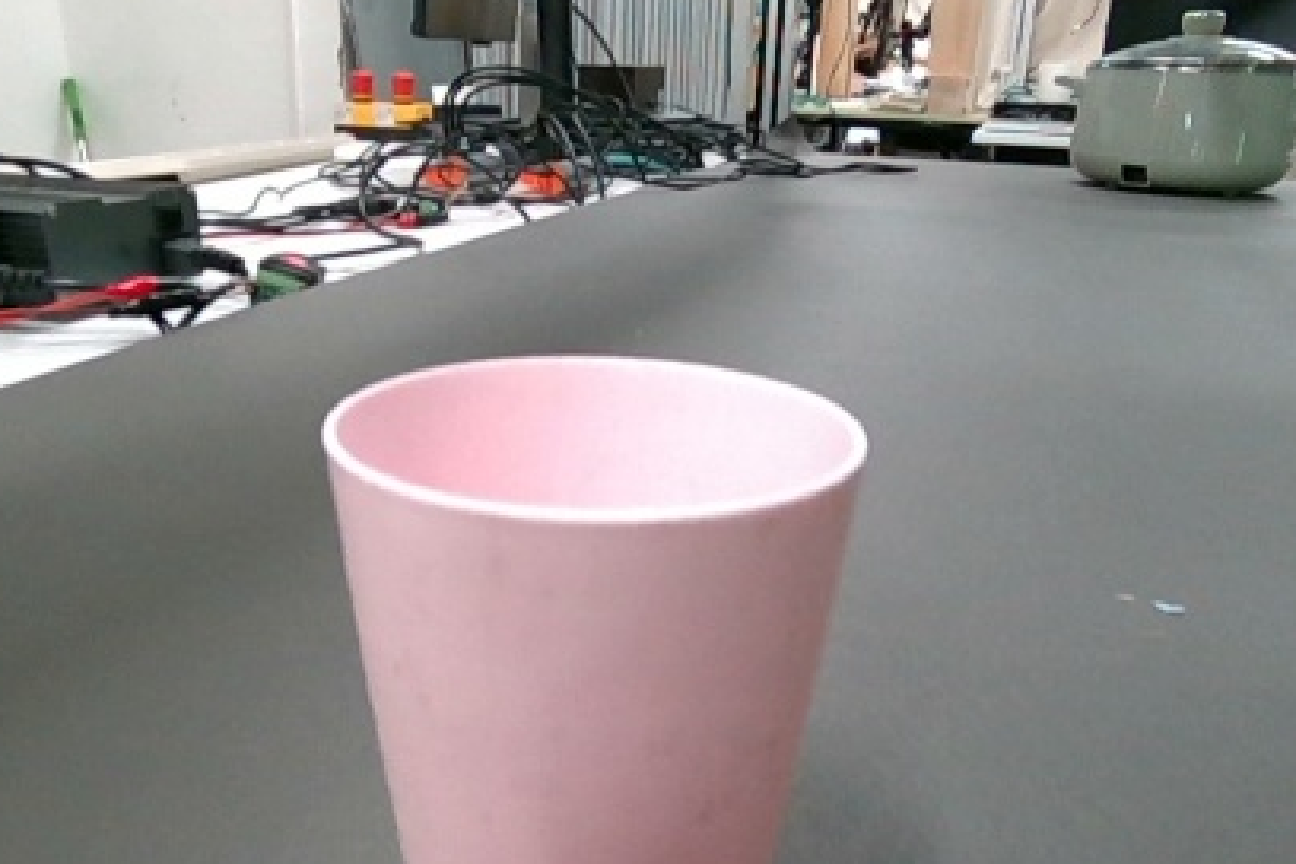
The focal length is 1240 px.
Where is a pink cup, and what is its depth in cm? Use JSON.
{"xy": [595, 547], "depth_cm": 14.3}
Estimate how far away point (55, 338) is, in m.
0.605
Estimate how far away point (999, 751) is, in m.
0.254
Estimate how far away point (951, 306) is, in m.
0.706
